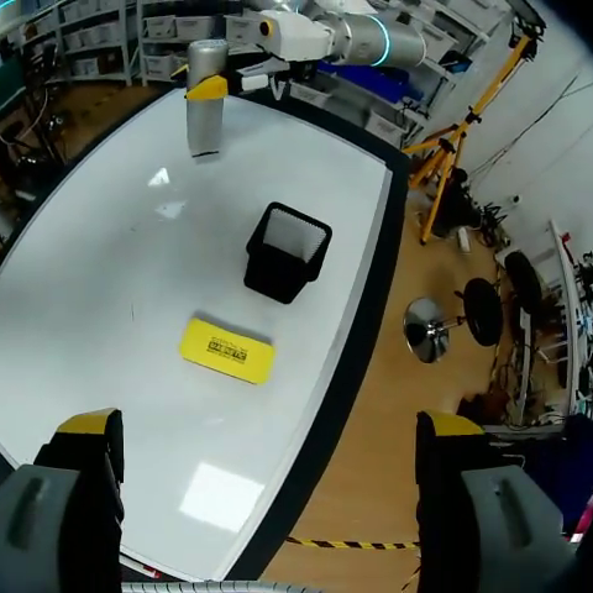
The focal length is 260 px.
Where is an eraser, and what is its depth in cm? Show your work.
Location: (225, 347)
Edge pixels: (183, 336), (272, 367)
Size in the image = sqrt((272 - 183)^2 + (367 - 336)^2) = 94 px
Real size: about 11.0 cm
Depth = focal length * real size / size in the image = 260 * 11.0 / 94 = 30.4 cm
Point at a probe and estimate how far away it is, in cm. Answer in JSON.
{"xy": [204, 127], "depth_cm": 29.5}
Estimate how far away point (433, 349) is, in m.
1.26
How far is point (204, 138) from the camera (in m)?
0.32
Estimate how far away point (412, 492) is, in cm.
100.8
